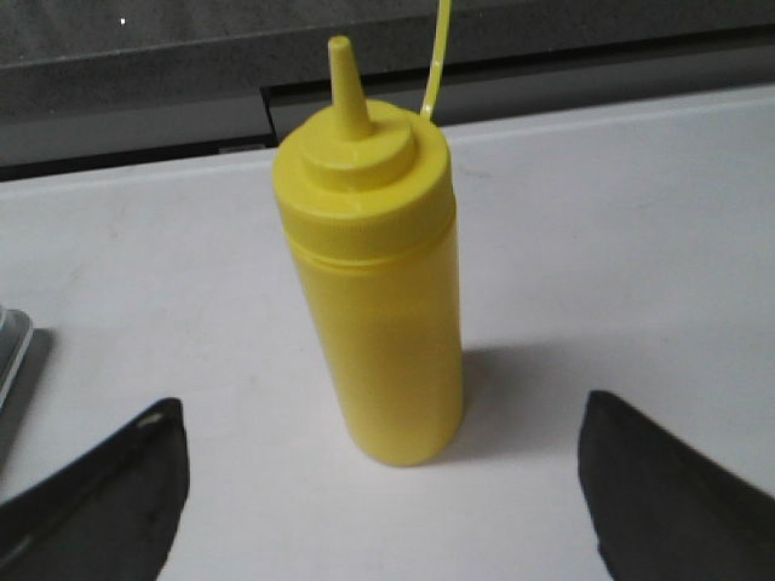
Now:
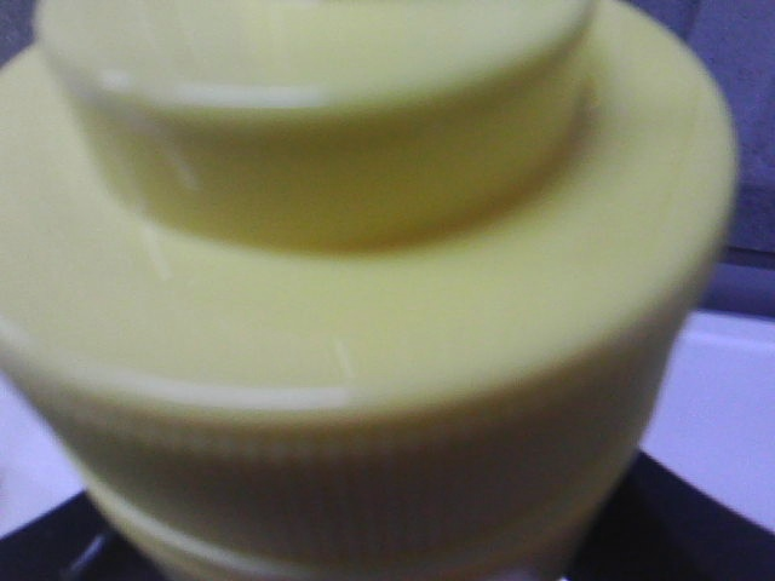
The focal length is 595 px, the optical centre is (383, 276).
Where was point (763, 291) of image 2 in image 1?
[591, 87]
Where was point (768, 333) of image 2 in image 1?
[601, 117]
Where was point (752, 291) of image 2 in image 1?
[583, 90]
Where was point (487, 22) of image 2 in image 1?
out of view
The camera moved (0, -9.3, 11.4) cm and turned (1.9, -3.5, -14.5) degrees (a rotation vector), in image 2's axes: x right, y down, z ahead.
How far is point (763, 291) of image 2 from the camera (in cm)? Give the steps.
Same point in image 1: (591, 87)
Lens distortion: small
Without the rotation = (591, 87) rotated by (-1.9, 3.5, 14.5) degrees = (670, 167)
Shift in y = 167 - 291 = -124 px
Pixels from centre = 167 - 276 = -109 px
Depth = (focal length * move down - pixels from centre * move ahead) / shift = (595 * (-9.3) - (-109) * 11.4) / (-124) = (-5533.5 - (-1242.6)) / (-124) = -4290.9 / (-124) = 34.6 cm
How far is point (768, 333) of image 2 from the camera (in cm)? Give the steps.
Same point in image 1: (601, 117)
Lens distortion: small
Without the rotation = (601, 117) rotated by (-1.9, 3.5, 14.5) degrees = (673, 199)
Shift in y = 199 - 333 = -134 px
Pixels from centre = 199 - 276 = -77 px
Depth = (focal length * move down - pixels from centre * move ahead) / shift = (595 * (-9.3) - (-77) * 11.4) / (-134) = (-5533.5 - (-877.8)) / (-134) = -4655.7 / (-134) = 34.7 cm
